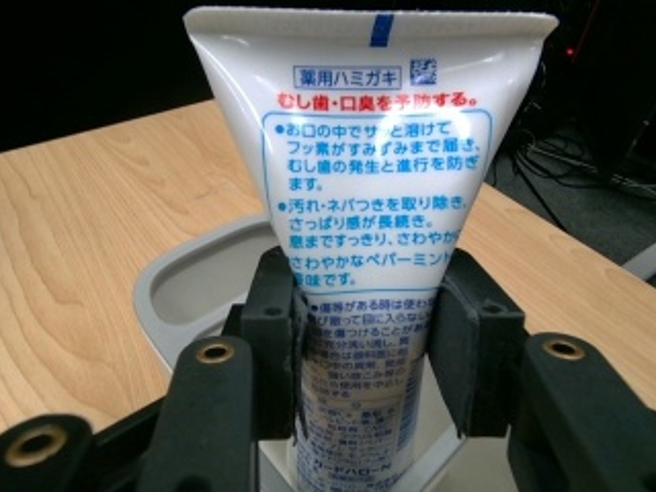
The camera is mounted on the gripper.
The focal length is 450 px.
What's the 3D distance the white tube at [374, 206] to the spot at [648, 78]? [metres] No need to be exact. Reply in plain English.
About 1.85 meters, straight-line.
Is the white tube at [374, 206] or is the spot at [648, 78] the farther one from the camera? Reply in plain English.
The spot at [648, 78].
please estimate depth for the spot at [404, 275]
[metres] No need to be exact. Reply in plain English.
It's about 0.08 meters away.
Work out how far the spot at [351, 31] is from the spot at [499, 408]. [metres] No need to be exact. Reply in plain English.
approx 0.07 meters
Compute the depth of the spot at [499, 408] in camera coordinates. [metres] No need to be exact. Reply in plain English.
Around 0.08 meters.
Measure the straight-line distance from the spot at [490, 413] to the spot at [318, 220]. [metres] No need to be exact. Reply in plain English.
I get 0.05 meters.
